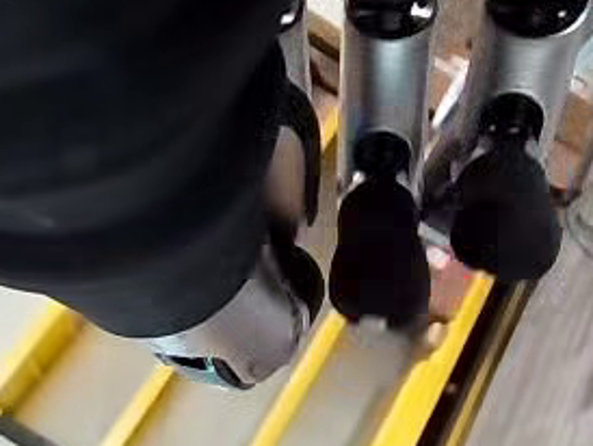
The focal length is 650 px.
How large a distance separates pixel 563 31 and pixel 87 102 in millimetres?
88

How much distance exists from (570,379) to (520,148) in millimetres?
1774

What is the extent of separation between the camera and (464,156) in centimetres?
13.1

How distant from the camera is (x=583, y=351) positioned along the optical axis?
1.75m

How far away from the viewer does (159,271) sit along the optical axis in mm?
85

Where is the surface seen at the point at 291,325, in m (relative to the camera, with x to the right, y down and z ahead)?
(-0.001, 0.021, 0.136)

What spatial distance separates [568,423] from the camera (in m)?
1.59

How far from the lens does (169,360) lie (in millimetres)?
128

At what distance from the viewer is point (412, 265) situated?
0.400ft

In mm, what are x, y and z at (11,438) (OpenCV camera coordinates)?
(-900, 678, 1999)

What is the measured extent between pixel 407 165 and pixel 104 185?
0.08m

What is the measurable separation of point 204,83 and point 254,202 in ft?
0.12

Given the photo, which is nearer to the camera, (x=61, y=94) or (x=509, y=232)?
(x=61, y=94)

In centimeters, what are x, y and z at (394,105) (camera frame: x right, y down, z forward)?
(1.8, -2.1, 12.4)

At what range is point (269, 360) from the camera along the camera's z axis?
0.14 meters

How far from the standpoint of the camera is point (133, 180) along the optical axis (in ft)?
0.21

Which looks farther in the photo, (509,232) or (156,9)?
(509,232)

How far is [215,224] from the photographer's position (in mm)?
84

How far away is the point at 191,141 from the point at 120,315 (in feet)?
0.15

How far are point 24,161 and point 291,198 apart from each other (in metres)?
0.08
